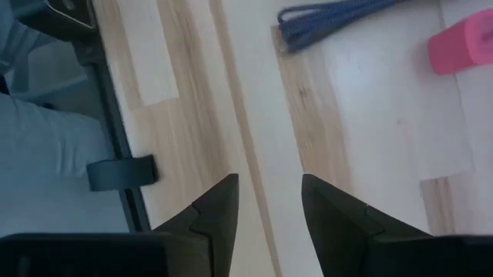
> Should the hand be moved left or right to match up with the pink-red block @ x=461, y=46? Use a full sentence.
Horizontally, the pink-red block @ x=461, y=46 is offset from the gripper to the right.
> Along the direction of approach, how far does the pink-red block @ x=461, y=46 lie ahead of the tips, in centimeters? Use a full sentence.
In the gripper's forward direction, the gap from the tips to the pink-red block @ x=461, y=46 measures 8.1 cm.
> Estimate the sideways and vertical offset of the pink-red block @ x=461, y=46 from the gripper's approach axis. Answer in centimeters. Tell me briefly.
Go 13.2 cm to the right and 5.6 cm up.
